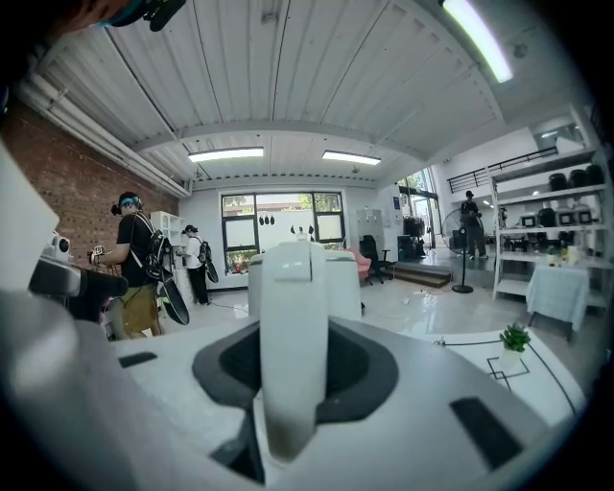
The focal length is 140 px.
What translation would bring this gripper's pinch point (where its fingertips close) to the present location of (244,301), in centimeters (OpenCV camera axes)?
(-109.5, 105.9, 257.6)

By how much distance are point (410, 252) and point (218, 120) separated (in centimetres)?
559.1

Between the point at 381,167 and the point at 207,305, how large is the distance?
5099mm

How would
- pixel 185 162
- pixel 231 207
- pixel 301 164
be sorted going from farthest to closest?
1. pixel 231 207
2. pixel 301 164
3. pixel 185 162

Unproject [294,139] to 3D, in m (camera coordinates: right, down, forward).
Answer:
(-0.098, -1.855, 2.202)

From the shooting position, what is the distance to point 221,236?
3.535 meters

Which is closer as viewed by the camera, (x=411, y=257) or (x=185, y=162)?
(x=185, y=162)

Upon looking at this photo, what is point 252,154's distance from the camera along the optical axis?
1.981 m

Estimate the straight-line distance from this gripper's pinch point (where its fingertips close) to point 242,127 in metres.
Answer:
2.418

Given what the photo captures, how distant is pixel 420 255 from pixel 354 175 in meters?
3.346

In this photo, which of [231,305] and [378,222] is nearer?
[231,305]

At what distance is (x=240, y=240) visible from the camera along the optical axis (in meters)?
3.842

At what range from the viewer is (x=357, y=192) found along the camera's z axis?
410.1cm

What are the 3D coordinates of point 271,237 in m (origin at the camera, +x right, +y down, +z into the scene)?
(-0.801, -0.235, 4.001)

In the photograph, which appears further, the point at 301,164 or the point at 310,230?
the point at 310,230

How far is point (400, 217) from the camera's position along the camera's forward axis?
4.334 metres

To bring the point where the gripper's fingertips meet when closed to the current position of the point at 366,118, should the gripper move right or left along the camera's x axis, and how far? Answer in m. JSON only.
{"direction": "right", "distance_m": 1.024}

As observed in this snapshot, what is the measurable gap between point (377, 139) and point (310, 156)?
1.370m

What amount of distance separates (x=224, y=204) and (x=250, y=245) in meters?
1.355

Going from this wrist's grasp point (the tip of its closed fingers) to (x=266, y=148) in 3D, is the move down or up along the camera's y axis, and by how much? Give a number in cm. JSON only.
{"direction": "up", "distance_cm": 186.3}

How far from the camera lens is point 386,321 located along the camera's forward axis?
4.984ft

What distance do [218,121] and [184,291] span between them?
113.91 inches

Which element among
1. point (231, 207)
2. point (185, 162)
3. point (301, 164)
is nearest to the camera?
point (185, 162)

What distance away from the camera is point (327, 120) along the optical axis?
1.756m

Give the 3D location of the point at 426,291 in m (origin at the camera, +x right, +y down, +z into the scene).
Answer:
(2.281, 0.817, 2.063)

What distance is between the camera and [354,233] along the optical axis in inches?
148.55

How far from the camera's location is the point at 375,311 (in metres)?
1.840
